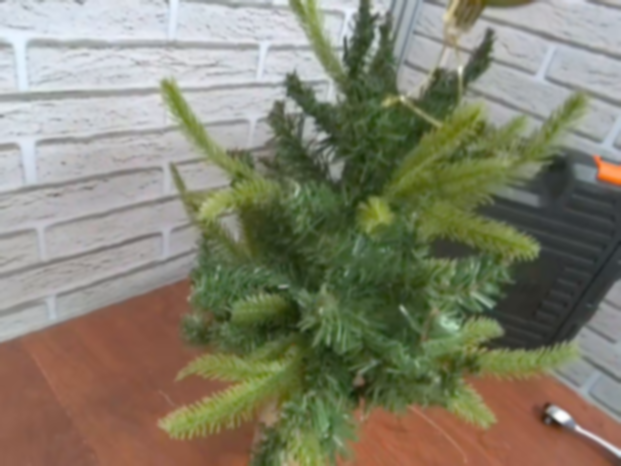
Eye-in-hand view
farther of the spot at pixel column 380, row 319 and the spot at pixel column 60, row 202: spot at pixel column 60, row 202
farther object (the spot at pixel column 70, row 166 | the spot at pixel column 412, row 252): spot at pixel column 70, row 166
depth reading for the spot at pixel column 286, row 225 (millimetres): 346
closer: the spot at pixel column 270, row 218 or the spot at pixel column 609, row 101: spot at pixel column 270, row 218
